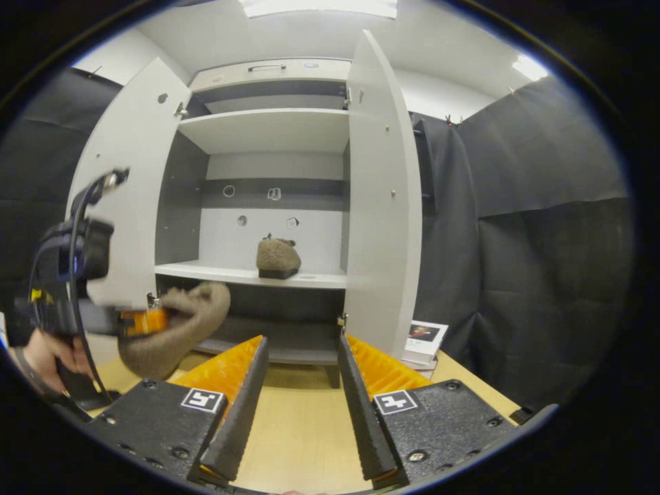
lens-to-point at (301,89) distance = 19.3 inches
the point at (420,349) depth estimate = 20.4 inches
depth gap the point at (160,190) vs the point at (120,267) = 4.7 inches
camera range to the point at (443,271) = 39.4 inches
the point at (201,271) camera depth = 16.9 inches
